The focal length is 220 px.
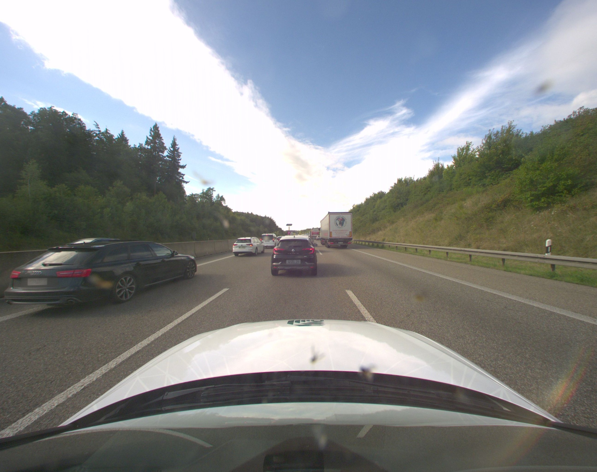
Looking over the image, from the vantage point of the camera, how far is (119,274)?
506 cm

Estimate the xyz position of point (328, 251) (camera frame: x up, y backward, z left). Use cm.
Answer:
(-157, -2105, -245)

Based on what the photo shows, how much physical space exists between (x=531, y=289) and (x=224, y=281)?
29.5ft

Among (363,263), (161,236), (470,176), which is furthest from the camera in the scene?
(161,236)

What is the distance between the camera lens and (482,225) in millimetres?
18070

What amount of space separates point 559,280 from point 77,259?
517 inches

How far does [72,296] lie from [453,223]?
27597 millimetres

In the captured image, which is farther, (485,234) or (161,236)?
(161,236)

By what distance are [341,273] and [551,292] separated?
573cm

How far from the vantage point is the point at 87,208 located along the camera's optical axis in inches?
1210

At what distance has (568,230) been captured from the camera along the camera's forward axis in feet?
39.1

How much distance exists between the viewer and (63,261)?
4791 mm

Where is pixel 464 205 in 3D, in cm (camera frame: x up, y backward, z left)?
(329, -2578, -1870)

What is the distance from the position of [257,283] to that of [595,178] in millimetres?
21744

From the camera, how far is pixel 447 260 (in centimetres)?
1267

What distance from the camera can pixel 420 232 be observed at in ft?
88.4

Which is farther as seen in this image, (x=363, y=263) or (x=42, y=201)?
(x=42, y=201)

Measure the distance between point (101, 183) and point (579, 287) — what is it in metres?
77.8

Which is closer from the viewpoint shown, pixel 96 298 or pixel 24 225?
pixel 96 298

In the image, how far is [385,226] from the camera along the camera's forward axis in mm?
41958

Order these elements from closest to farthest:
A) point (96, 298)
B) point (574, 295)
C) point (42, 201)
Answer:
point (96, 298) < point (574, 295) < point (42, 201)

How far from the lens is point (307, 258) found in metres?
8.17

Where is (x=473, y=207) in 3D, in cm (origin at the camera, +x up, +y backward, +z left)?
(253, -2084, -1593)
